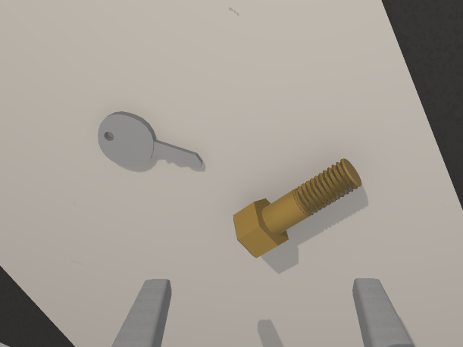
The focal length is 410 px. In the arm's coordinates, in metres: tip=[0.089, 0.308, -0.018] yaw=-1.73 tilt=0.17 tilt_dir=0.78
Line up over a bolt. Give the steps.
Bolt: at (292, 208)
Going straight down, the gripper lands at: (279, 185)
Error right in the image: about 0.006 m
Error up in the image: about 0.000 m
Image right, in the arm's axes = (cos(yaw), sin(yaw)) = (cos(-1.73), sin(-1.73)) = (-0.159, -0.987)
Image up, in the arm's axes = (-sin(yaw), cos(yaw)) = (0.987, -0.159)
Move = error right * image right + error up * image up = 0.006 * (-0.159, -0.987) + 0.000 * (0.987, -0.159) = (-0.001, -0.006) m
Goal = tip + move = (0.089, 0.308) + (-0.001, -0.006) = (0.088, 0.302) m
Length of the move = sqrt((-0.001)^2 + (-0.006)^2) = 0.006 m
Lined up before the move (within 0.02 m)? 0.006 < 0.02, so yes
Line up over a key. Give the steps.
Key: at (138, 142)
Going straight down, the gripper lands at: (279, 185)
Error right in the image: about -0.055 m
Error up in the image: about 0.017 m
Image right, in the arm's axes = (cos(yaw), sin(yaw)) = (cos(-1.73), sin(-1.73)) = (-0.159, -0.987)
Image up, in the arm's axes = (-sin(yaw), cos(yaw)) = (0.987, -0.159)
Move = error right * image right + error up * image up = -0.055 * (-0.159, -0.987) + 0.017 * (0.987, -0.159) = (0.026, 0.052) m
Goal = tip + move = (0.089, 0.308) + (0.026, 0.052) = (0.115, 0.360) m
Length of the move = sqrt(0.026^2 + 0.052^2) = 0.058 m
Lined up before the move (within 0.02 m)? 0.058 >= 0.02, so no
